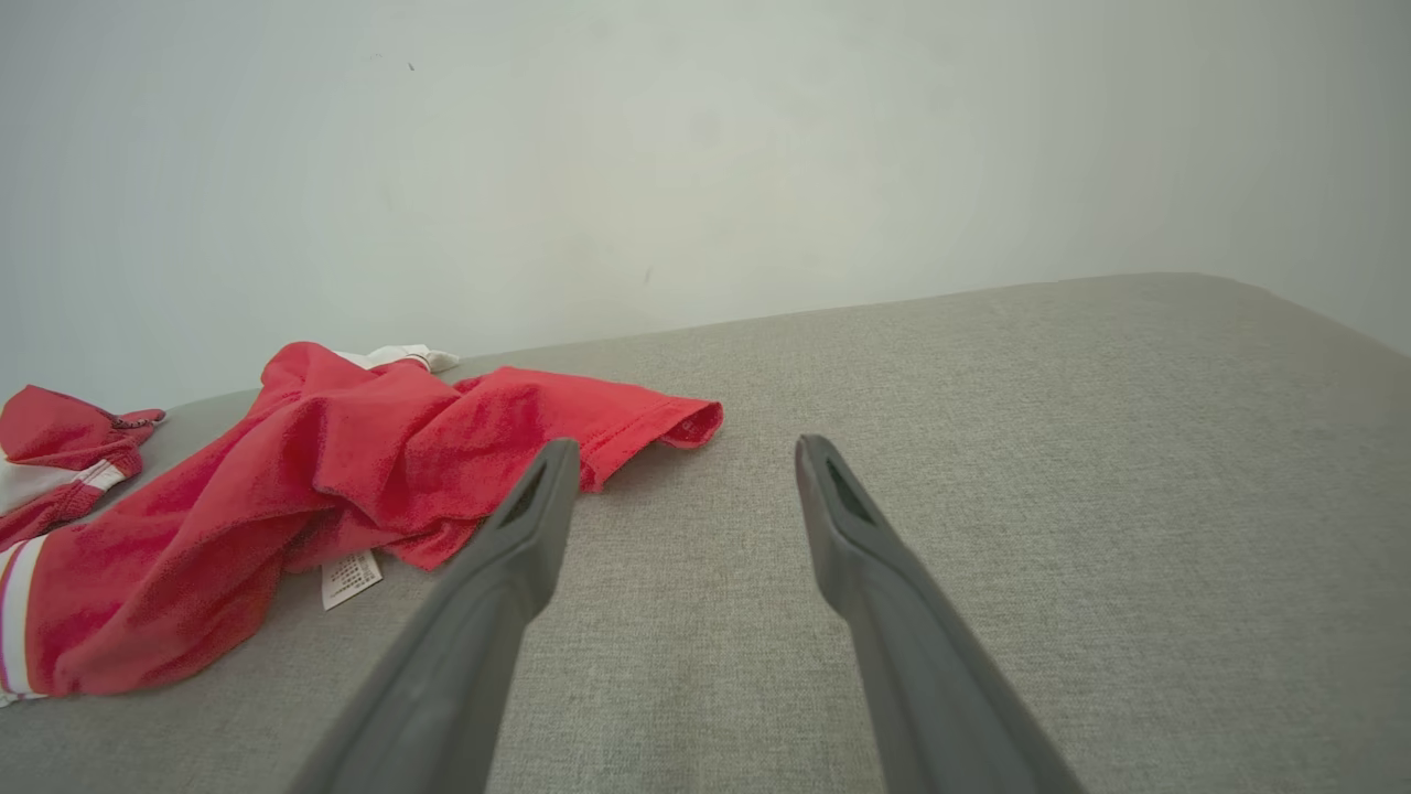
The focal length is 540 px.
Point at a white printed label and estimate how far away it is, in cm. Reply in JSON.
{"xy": [349, 575], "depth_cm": 24.7}
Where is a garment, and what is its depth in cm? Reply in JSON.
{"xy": [375, 455], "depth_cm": 22.2}
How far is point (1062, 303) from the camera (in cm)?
37.5
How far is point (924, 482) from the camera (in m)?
0.238
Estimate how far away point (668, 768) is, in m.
0.165
